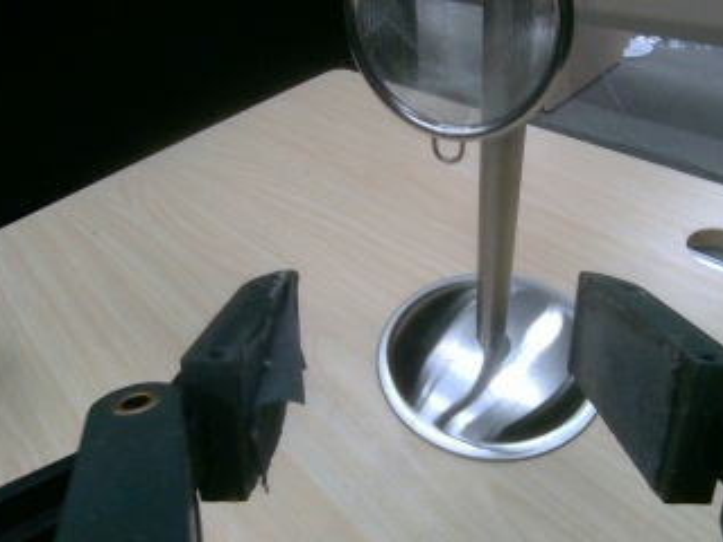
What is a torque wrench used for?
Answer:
A torque wrench is used to tighten a bolt or nut to a set amount of turning force.
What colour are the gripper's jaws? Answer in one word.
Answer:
Black
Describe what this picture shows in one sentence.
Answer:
A robot gripper is open over a light wooden table, with a metal stand on a round, shiny base and a round mesh strainer in front of it.
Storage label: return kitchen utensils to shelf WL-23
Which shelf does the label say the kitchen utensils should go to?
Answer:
The kitchen utensils should go to shelf WL-23.
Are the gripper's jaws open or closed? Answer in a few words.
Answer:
They are open.
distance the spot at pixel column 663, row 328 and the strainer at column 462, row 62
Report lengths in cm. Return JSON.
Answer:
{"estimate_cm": 13.5}
